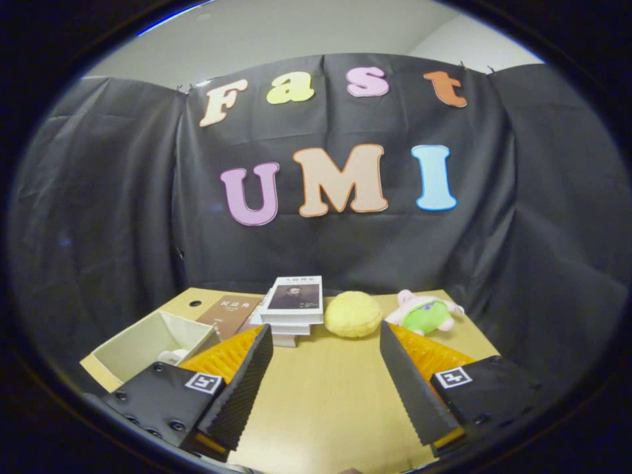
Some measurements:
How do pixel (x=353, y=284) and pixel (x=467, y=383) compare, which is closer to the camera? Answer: pixel (x=467, y=383)
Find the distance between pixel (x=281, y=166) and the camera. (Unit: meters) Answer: roughly 0.880 meters
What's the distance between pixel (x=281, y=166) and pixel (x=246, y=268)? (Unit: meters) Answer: roughly 0.578 meters
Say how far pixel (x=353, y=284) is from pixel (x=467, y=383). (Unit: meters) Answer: roughly 0.883 meters
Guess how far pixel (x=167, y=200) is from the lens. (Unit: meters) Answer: roughly 0.947 meters
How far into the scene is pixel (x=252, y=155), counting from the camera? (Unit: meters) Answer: roughly 0.900 meters
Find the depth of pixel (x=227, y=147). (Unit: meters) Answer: roughly 0.919 meters
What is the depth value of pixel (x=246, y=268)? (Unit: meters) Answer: roughly 1.016 meters
